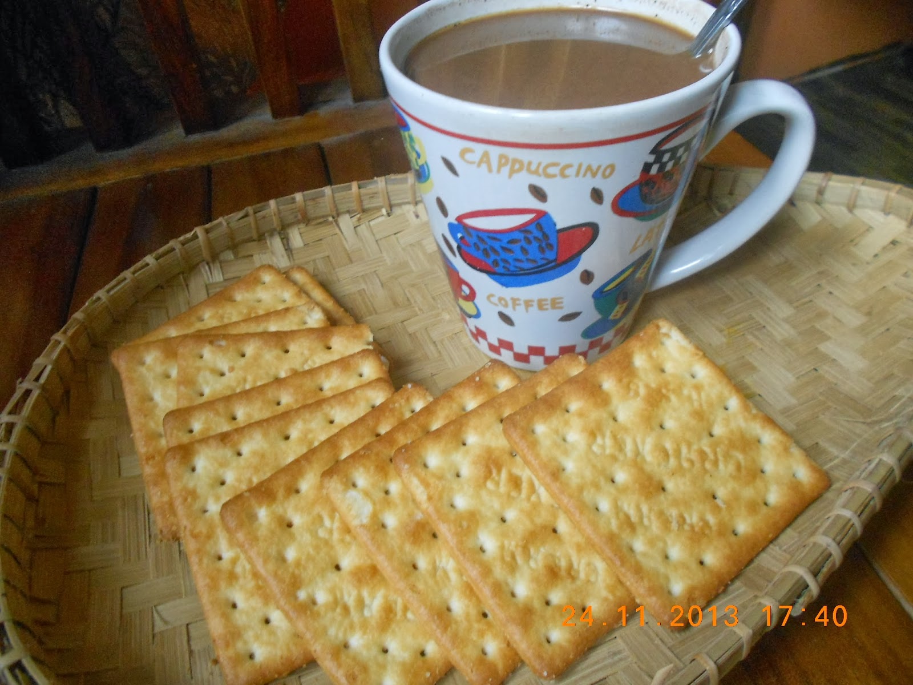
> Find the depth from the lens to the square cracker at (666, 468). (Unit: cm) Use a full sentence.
The z-distance from the camera to the square cracker at (666, 468) is 20.9 centimetres.
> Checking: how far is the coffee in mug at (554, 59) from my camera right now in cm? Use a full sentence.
As far as I can tell, the coffee in mug at (554, 59) is 20.8 centimetres from the camera.
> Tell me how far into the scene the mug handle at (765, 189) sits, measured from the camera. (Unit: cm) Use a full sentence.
The mug handle at (765, 189) is at a depth of 23.7 centimetres.
